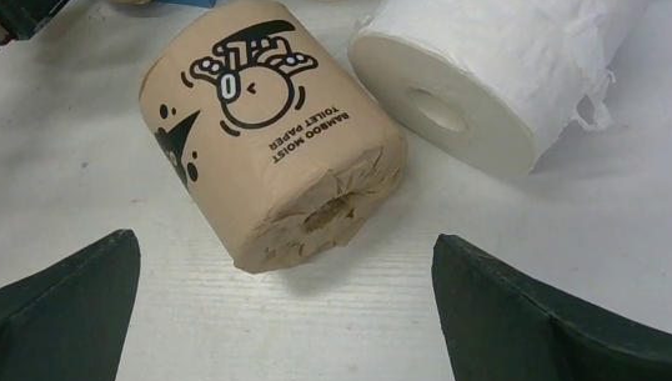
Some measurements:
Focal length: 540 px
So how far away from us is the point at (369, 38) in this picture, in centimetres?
Its depth is about 25.4 cm.

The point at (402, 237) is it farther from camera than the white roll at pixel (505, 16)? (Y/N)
Y.

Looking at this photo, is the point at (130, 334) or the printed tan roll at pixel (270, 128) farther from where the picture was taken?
The point at (130, 334).

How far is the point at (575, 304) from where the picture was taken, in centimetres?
I'd say 9.8 cm.

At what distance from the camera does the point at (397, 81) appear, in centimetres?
Maybe 27.6 cm.

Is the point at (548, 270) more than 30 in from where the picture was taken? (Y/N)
N.

